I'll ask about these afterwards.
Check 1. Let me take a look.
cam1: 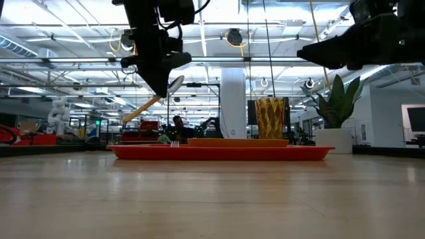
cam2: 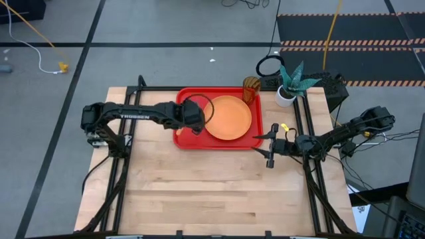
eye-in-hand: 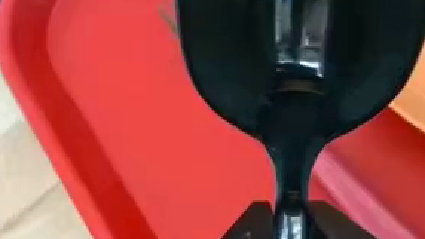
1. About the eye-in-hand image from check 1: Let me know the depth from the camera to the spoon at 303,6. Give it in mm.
94
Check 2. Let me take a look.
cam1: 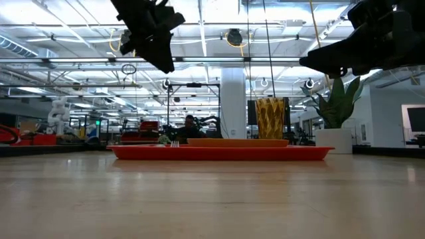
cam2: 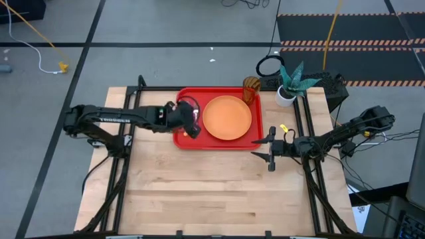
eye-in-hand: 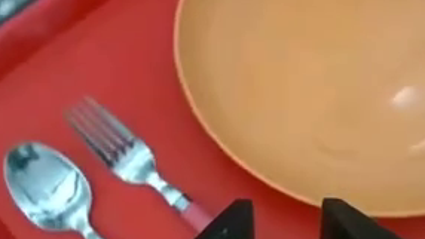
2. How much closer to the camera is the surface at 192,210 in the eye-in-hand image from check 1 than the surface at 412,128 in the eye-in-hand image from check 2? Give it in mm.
52
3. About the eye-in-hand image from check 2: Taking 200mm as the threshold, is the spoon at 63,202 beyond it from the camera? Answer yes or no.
Yes.
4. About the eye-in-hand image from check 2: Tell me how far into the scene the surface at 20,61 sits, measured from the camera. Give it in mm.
363
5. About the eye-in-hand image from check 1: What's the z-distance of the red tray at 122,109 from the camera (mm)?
283
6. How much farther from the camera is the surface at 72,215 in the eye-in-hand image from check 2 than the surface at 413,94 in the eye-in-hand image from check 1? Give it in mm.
85
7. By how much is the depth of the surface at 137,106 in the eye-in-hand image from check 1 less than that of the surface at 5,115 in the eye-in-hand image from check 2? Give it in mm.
66
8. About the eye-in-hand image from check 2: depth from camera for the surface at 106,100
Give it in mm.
346
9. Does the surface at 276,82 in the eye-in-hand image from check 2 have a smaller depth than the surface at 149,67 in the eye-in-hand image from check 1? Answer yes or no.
No.
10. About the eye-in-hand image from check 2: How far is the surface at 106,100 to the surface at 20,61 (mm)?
74
